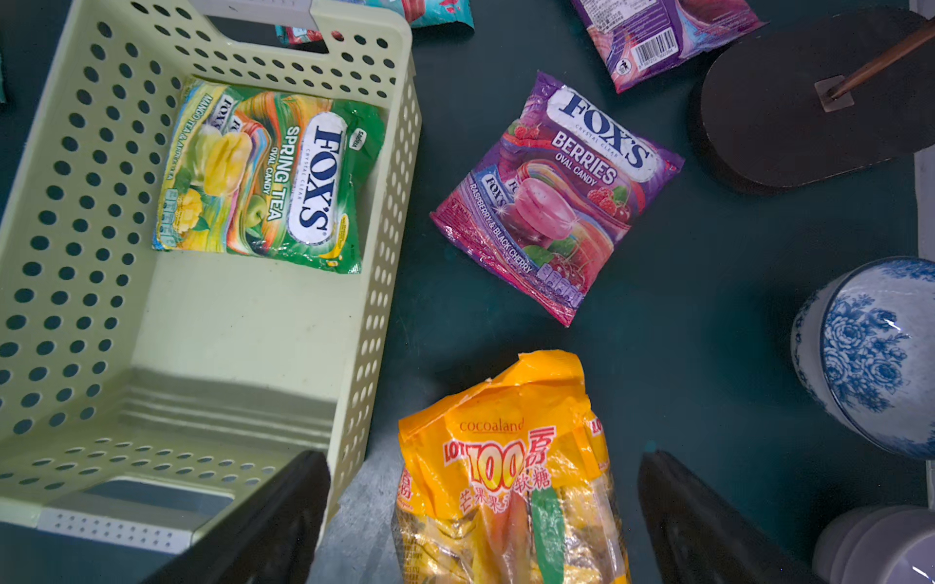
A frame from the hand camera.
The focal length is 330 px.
### Suppose you drive the end effector forward by 11 cm. Would you still come up short of the blue-patterned bowl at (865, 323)?
A. No B. Yes
B. Yes

### How far should the end effector advance along its axis to be level with the pale green basket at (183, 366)?
A. 13.8 cm B. 8.0 cm C. 4.7 cm D. 23.8 cm
A. 13.8 cm

### From the wrist camera, does the blue-patterned bowl show up left or right of the gripper?
A. left B. right
B. right

### What planar move lines the claw up with the yellow-orange bag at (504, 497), no forward motion?
A. 1.6 cm to the right, 11.1 cm down B. 1.6 cm to the right, 11.1 cm up
A. 1.6 cm to the right, 11.1 cm down

### I need the approach-axis distance from the fingertips to the yellow-orange bag.
A. 9.8 cm B. 6.3 cm
B. 6.3 cm

### Could you tell me how far to the left or right the pale green basket is from the fingers?
A. 23.2 cm to the right B. 23.2 cm to the left
B. 23.2 cm to the left

